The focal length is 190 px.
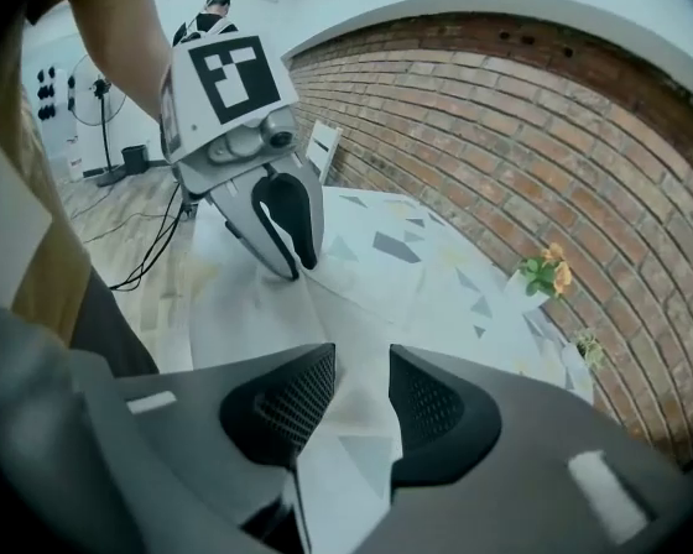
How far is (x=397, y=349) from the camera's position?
103 mm

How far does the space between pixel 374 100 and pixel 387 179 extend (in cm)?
40.2

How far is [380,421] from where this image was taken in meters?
0.135

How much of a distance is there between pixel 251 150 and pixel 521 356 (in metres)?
0.429

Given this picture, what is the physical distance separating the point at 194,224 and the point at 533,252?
0.693m

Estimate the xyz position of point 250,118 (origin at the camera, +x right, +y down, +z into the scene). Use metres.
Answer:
(-0.064, -0.099, 0.087)

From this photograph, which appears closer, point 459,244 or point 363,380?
point 363,380

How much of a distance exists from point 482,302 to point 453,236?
0.775 feet

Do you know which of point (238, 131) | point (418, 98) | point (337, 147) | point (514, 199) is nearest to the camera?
point (238, 131)

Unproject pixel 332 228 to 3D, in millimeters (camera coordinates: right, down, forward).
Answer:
(-25, -82, 304)

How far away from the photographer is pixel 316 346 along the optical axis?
0.360ft

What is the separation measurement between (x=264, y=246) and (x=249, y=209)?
0.031m

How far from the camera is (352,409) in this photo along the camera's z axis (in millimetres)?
137

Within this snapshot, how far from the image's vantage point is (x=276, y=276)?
0.668 feet

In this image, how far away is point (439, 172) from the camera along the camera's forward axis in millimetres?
485

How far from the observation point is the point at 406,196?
580 mm

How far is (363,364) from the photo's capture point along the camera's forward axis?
167 mm

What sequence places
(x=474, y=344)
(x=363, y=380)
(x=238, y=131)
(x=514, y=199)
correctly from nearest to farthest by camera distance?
(x=238, y=131)
(x=363, y=380)
(x=474, y=344)
(x=514, y=199)

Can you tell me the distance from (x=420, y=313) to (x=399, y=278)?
2.37 inches

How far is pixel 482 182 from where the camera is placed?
0.391 m

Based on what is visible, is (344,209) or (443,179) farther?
(443,179)

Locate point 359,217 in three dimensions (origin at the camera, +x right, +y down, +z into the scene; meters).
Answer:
(0.026, -0.122, 0.364)
